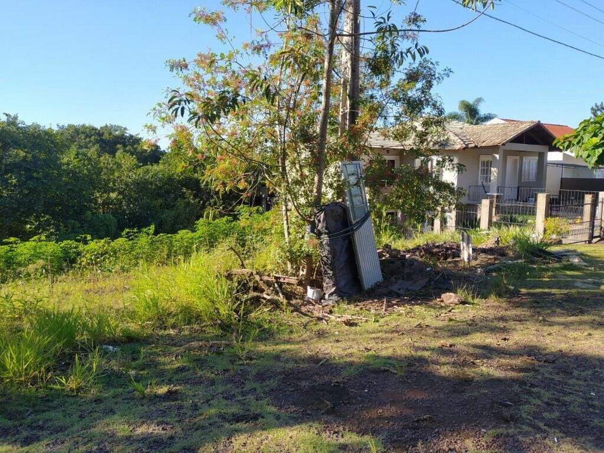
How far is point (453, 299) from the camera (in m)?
6.512
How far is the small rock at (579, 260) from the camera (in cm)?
944.5
